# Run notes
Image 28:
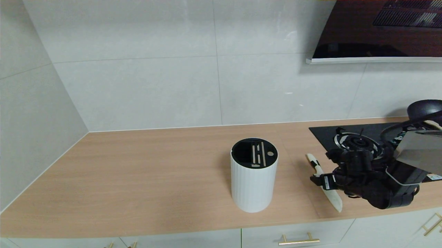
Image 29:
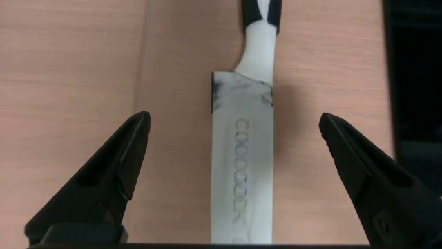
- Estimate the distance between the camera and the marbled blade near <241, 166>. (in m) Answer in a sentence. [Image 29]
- The marbled blade near <241, 166> has a depth from the camera of 0.16 m.
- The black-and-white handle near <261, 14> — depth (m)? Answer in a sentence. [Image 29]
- Relative to the camera, the black-and-white handle near <261, 14> sits at a depth of 0.18 m.
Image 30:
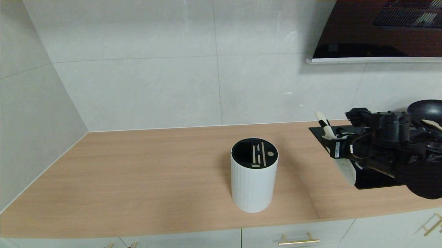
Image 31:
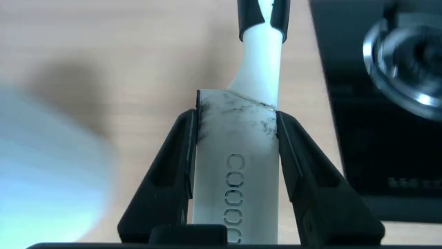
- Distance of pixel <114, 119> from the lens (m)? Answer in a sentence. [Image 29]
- From where the picture was taken, pixel <114, 119> is about 0.18 m away.
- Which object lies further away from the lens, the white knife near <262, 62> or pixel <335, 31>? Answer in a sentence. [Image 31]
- Between pixel <335, 31> and the white knife near <262, 62>, the one that lies farther from the camera is pixel <335, 31>.
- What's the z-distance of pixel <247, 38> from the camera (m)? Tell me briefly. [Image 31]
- The camera sees pixel <247, 38> at a depth of 0.14 m.
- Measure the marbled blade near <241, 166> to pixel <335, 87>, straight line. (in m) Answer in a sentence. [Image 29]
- A straight line from the marbled blade near <241, 166> to pixel <335, 87> would be 0.11 m long.
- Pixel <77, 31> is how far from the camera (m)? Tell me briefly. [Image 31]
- Along the camera's viewing axis, pixel <77, 31> is 0.50 m out.
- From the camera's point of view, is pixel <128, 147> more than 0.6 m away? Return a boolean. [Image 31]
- False
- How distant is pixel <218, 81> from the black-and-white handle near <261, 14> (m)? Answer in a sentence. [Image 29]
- The vector from the black-and-white handle near <261, 14> to pixel <218, 81> has a length of 0.07 m.
